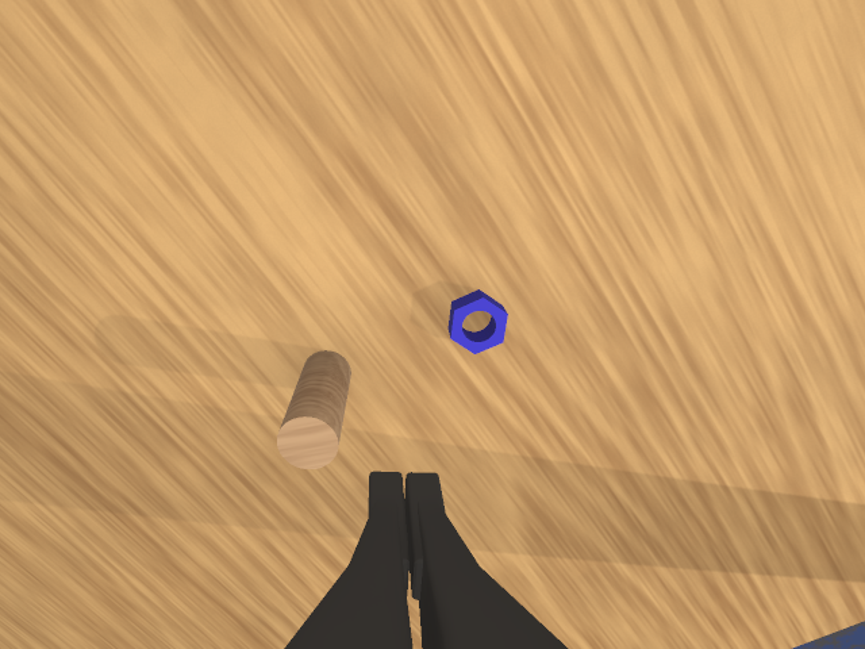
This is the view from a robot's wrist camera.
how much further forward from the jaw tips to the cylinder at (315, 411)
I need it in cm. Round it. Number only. 8
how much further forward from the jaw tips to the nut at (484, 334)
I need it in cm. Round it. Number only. 13
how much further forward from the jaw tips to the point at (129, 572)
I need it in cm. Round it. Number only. 14
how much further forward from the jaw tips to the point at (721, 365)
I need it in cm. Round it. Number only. 13
